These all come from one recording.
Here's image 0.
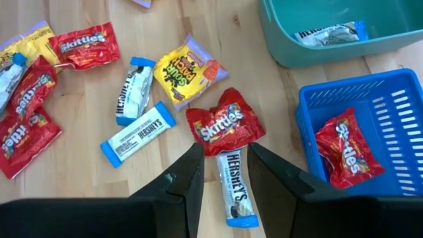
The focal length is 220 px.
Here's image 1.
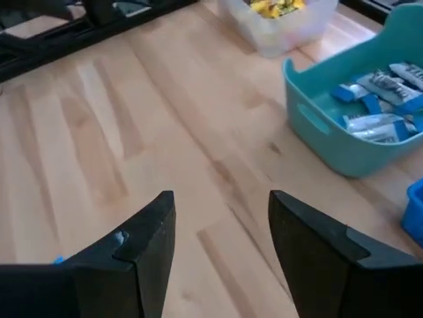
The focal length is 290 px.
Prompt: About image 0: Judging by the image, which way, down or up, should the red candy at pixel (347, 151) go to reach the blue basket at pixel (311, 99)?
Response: Up.

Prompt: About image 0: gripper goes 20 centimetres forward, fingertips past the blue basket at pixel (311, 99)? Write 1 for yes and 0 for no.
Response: 1

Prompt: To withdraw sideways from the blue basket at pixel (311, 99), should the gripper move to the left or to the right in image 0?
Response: Left.

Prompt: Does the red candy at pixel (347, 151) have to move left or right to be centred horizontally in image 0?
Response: Left.

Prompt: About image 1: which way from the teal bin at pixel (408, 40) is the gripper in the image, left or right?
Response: Left.

